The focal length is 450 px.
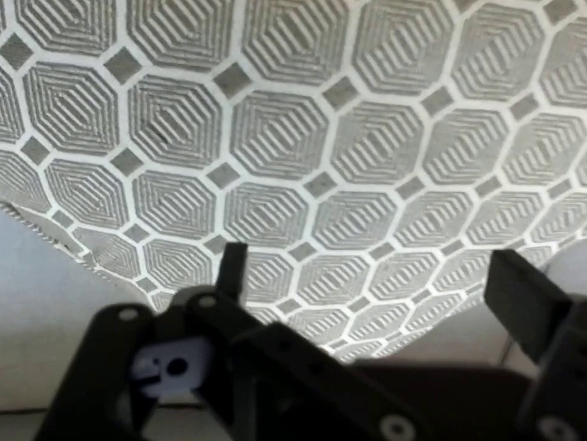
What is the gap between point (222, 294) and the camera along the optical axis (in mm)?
119

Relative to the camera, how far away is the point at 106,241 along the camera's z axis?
0.254m

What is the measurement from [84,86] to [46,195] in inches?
2.66

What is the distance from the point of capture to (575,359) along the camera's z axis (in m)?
0.091

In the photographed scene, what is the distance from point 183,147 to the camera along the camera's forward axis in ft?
0.733

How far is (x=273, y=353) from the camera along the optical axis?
0.089 metres

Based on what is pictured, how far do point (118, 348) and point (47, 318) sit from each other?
0.359 meters

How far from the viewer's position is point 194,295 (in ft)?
0.380

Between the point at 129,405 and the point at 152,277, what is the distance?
190 mm

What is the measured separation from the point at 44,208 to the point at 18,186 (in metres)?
0.017

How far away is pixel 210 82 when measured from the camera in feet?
0.679

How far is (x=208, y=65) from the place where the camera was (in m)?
0.203

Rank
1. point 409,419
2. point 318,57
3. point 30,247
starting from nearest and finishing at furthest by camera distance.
point 409,419 < point 318,57 < point 30,247

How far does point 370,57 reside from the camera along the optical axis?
0.209 metres

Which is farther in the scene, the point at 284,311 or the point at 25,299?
the point at 25,299

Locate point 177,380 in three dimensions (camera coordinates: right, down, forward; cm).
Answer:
(-3.0, 4.1, 11.4)

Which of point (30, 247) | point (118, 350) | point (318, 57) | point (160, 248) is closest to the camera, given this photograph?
point (118, 350)

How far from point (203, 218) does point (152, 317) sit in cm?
14.2

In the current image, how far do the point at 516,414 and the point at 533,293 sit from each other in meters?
0.061

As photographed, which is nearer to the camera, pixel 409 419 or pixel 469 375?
pixel 409 419

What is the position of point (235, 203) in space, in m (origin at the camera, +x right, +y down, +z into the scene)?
(-0.032, -0.010, 0.244)

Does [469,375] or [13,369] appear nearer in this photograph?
[469,375]

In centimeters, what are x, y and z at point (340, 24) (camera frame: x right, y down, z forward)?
(2.1, -8.6, 19.9)
